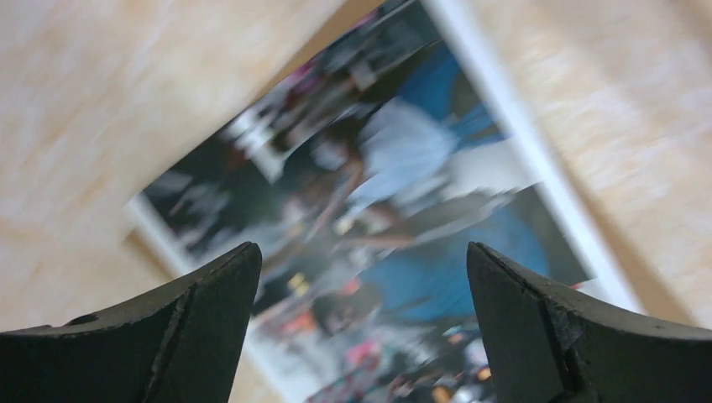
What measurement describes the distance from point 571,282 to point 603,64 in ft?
0.52

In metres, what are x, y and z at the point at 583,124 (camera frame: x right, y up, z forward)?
(0.156, 0.054, 0.253)

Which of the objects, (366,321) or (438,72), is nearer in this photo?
(438,72)

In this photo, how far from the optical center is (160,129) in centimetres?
28.3

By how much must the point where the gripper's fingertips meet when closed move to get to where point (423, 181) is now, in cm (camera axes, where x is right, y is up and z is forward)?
(4.6, 3.4, 12.0)

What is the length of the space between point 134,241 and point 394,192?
225 millimetres

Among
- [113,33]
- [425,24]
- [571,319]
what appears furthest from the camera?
[113,33]

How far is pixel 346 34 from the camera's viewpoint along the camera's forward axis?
0.25 meters

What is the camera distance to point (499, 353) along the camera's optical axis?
112 millimetres

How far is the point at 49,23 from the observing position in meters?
0.27

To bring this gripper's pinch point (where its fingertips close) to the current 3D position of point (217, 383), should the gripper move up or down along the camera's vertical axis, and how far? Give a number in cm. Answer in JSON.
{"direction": "down", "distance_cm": 3.5}

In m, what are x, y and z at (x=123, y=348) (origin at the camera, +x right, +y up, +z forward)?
(-0.044, -0.027, 0.065)

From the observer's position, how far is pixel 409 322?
11.79 inches

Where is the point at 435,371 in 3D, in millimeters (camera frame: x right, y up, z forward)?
(62, -145, 308)

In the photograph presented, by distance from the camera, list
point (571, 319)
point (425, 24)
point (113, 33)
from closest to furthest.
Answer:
point (571, 319) → point (425, 24) → point (113, 33)

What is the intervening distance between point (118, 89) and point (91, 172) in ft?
0.24

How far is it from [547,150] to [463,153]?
0.06m

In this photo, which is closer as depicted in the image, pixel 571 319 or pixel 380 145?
pixel 571 319

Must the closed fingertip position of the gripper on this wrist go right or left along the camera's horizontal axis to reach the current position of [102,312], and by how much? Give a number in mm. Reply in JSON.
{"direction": "left", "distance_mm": 56}

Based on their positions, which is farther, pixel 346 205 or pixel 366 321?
pixel 366 321

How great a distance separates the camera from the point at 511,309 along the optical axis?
0.337 feet

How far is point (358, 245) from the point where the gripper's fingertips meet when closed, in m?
0.14

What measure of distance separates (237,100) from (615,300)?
328mm

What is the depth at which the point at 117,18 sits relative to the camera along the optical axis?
0.27 metres

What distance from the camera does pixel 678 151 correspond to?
0.25 meters

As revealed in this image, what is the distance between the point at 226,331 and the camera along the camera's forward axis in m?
0.11

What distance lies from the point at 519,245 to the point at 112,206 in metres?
0.33
